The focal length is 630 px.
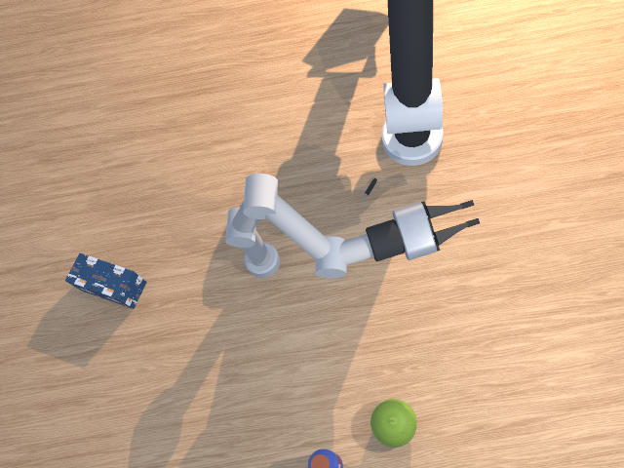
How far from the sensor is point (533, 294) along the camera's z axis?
121.3 cm

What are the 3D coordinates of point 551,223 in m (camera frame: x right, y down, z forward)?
(0.492, -0.021, 1.262)

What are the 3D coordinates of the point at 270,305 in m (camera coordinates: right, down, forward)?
(-0.084, 0.146, 1.284)

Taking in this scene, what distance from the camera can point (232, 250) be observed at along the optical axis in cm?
134.2

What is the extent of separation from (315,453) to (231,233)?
0.41 m

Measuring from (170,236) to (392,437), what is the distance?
63.6cm

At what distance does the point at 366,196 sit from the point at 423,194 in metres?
0.12

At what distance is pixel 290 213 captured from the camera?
1019 mm

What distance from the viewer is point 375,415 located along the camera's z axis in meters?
1.11

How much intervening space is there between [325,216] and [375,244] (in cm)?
32.4

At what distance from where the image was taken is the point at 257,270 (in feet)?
4.20

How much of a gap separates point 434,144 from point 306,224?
1.440ft

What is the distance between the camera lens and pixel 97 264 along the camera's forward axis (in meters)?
1.29

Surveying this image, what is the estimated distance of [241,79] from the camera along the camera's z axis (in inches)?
59.28

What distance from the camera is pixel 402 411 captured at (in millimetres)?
1098

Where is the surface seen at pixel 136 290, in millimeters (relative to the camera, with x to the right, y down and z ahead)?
(-359, 115, 1308)

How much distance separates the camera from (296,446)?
46.20 inches

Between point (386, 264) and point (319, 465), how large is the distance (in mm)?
427
